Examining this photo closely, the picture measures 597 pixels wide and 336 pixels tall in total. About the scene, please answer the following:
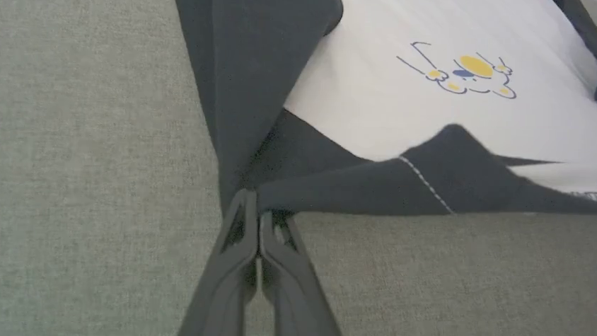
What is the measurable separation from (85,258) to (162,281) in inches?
1.28

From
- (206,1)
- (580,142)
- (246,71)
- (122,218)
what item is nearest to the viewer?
(122,218)

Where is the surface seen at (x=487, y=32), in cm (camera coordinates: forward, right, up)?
(28.7, 15.2, 11.0)

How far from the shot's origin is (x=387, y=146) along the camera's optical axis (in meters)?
0.196

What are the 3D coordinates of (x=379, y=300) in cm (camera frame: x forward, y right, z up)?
(16.5, 3.6, -6.0)

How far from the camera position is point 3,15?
18.1 cm

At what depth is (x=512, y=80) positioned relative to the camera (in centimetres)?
26.2

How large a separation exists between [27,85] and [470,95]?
264 millimetres

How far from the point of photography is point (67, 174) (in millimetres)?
149

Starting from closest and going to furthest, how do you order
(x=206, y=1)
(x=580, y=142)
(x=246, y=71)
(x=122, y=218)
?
(x=122, y=218)
(x=246, y=71)
(x=206, y=1)
(x=580, y=142)

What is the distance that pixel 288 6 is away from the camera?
0.213 meters

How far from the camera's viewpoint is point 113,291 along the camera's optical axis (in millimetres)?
136

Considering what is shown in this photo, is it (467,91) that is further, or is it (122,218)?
(467,91)

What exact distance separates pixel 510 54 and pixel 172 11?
0.840ft

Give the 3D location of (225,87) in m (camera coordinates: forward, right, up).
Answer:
(0.167, -0.036, 0.039)

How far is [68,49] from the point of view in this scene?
0.179 metres

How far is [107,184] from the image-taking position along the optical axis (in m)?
0.152

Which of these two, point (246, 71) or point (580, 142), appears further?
point (580, 142)

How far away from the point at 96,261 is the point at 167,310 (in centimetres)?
3.5

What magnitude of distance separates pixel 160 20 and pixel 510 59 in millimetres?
258

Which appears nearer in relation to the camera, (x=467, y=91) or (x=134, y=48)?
(x=134, y=48)

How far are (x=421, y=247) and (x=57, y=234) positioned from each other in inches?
6.64

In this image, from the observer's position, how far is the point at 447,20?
0.924 feet
